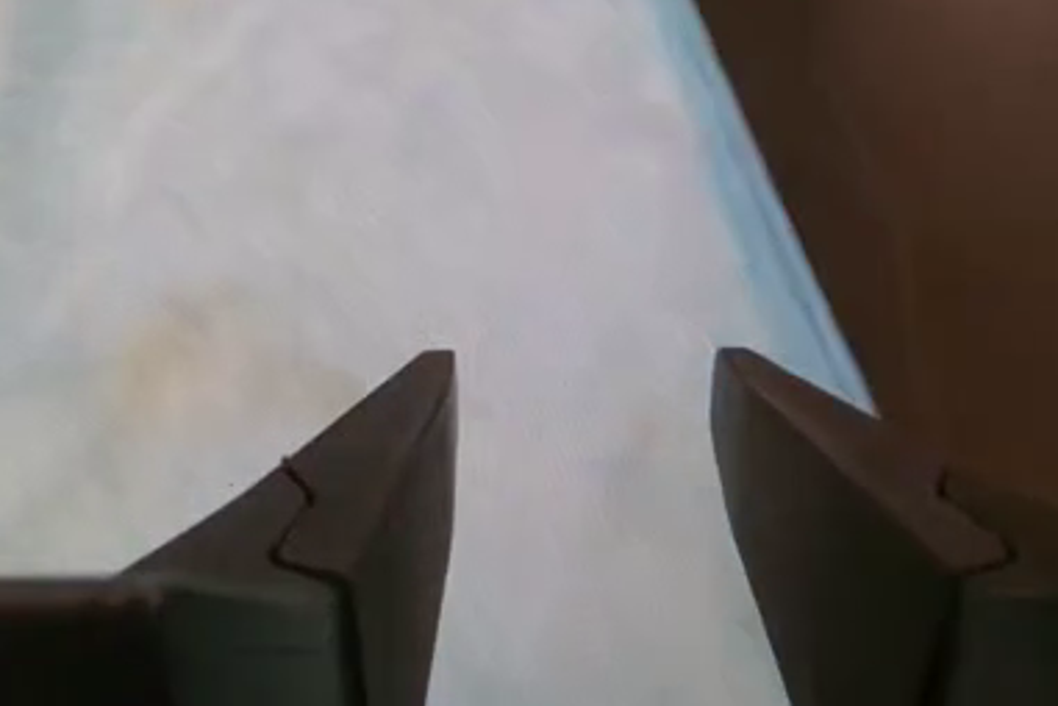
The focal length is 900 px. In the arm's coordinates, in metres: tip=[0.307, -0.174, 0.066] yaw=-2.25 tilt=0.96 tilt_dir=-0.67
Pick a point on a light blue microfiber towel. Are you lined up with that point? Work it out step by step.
Light blue microfiber towel: at (342, 137)
Going straight down, the gripper lands at: (563, 575)
Error right in the picture ≈ -0.055 m
Error up in the picture ≈ 0.113 m
Picture right, in the arm's axes = (cos(yaw), sin(yaw)) = (cos(-2.25), sin(-2.25)) = (-0.628, -0.778)
Picture up, in the arm's axes = (-sin(yaw), cos(yaw)) = (0.778, -0.628)
Move = error right × picture right + error up × picture up = -0.055 × (-0.628, -0.778) + 0.113 × (0.778, -0.628) = (0.122, -0.028) m
New position = tip + move = (0.307, -0.174) + (0.122, -0.028) = (0.429, -0.202) m
Distance to move = √(0.122² + (-0.028)²) = 0.125 m
Lined up (within 0.02 m)? 0.125 ≥ 0.02, so no
